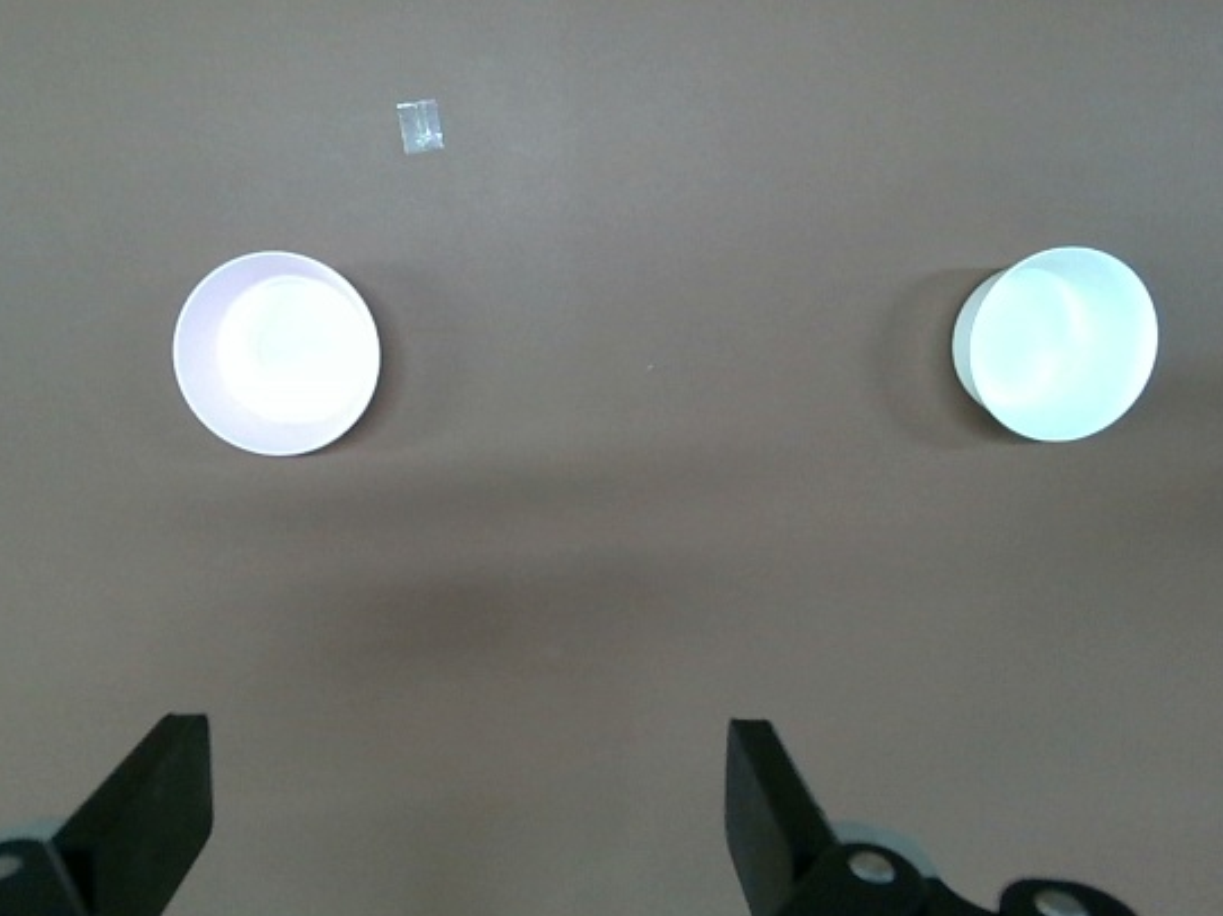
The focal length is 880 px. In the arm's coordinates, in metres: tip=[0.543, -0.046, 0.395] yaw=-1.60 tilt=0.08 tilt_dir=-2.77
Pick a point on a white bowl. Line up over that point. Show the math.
White bowl: at (278, 344)
Spot straight below the gripper: (492, 399)
Gap right in the picture ≈ -0.133 m
Gap up in the picture ≈ 0.039 m
Picture right, in the arm's axes = (cos(yaw), sin(yaw)) = (cos(-1.60), sin(-1.60)) = (-0.029, -1.000)
Picture up, in the arm's axes = (-sin(yaw), cos(yaw)) = (1.000, -0.029)
Move = gap right × picture right + gap up × picture up = -0.133 × (-0.029, -1.000) + 0.039 × (1.000, -0.029) = (0.043, 0.132) m
Goal = tip + move = (0.543, -0.046) + (0.043, 0.132) = (0.586, 0.086) m
Length of the move = √(0.043² + 0.132²) = 0.139 m
Lined up already (within 0.02 m)? 0.139 ≥ 0.02, so no
